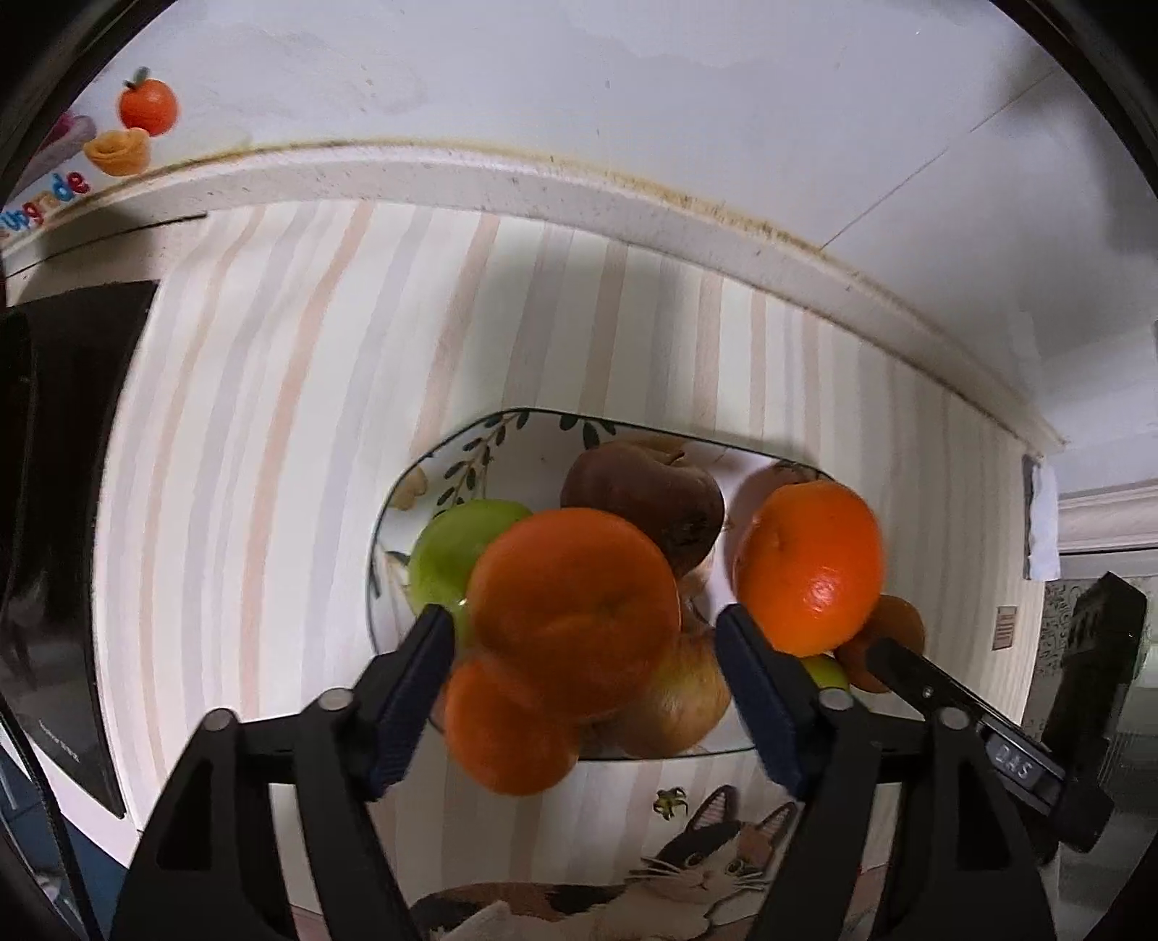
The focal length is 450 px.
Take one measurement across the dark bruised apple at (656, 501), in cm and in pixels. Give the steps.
Physical size: about 6.2 cm
Edge pixels: (580, 454), (716, 539)
Apparent size = sqrt((716 - 580)^2 + (539 - 454)^2) = 160 px
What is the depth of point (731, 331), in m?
0.25
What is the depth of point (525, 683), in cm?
10.9
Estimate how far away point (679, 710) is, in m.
0.15
